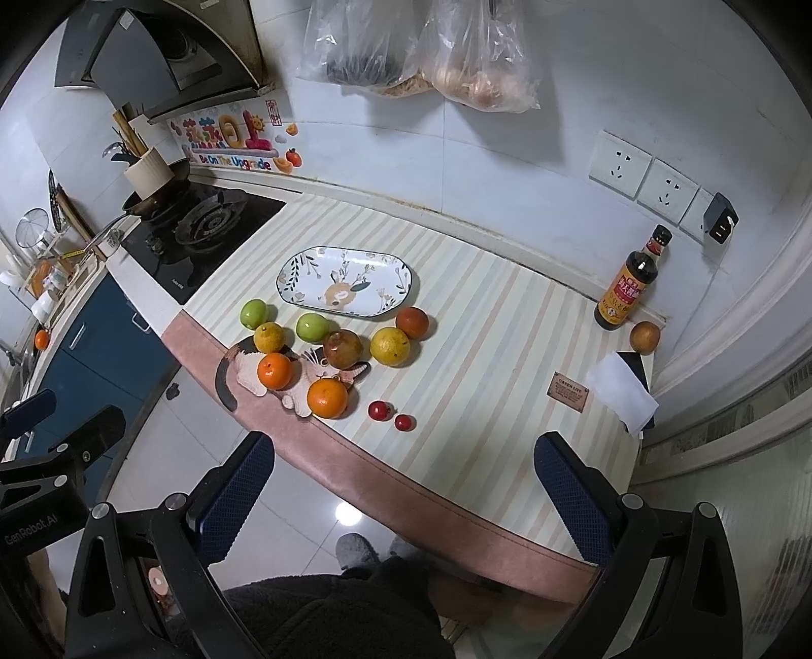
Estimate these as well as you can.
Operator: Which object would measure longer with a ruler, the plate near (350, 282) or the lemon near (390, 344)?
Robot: the plate
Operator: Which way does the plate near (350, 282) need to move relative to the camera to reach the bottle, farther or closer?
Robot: closer
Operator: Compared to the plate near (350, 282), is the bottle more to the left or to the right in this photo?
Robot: right
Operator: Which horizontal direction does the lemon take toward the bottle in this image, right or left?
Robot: right
